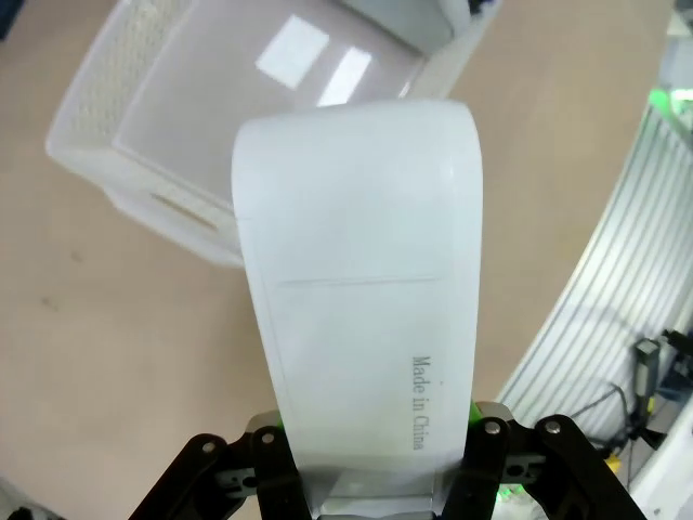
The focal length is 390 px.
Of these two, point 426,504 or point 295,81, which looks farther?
point 295,81

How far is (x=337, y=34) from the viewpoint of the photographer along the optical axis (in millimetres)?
268

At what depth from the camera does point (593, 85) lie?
11.82 inches

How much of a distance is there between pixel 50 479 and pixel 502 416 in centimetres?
51.0

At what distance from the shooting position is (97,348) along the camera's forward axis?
299 mm

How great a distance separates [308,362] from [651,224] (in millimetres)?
668

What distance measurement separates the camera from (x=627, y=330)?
548 millimetres

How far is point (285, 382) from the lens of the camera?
8.5 centimetres

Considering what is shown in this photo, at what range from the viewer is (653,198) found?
495mm

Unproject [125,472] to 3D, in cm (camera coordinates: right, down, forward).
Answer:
(-23.8, 22.2, 33.4)

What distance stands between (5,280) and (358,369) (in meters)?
0.375

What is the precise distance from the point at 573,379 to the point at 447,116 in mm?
637

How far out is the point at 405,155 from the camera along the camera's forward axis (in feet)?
0.212

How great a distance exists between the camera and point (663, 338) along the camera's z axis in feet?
1.836

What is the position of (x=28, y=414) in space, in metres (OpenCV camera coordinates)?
(-0.346, 0.162, 0.304)

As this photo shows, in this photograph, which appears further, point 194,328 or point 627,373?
point 627,373

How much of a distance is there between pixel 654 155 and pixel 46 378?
2.845 ft

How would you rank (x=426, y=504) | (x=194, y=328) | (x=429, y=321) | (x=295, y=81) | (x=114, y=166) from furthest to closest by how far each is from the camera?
(x=194, y=328)
(x=295, y=81)
(x=114, y=166)
(x=426, y=504)
(x=429, y=321)

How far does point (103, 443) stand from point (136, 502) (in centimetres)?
9.0

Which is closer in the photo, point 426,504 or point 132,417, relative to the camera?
point 426,504

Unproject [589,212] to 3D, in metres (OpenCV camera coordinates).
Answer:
(0.237, -0.052, 0.330)

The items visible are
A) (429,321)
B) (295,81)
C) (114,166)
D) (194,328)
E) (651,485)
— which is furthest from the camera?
(651,485)

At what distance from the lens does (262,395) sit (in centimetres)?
33.0
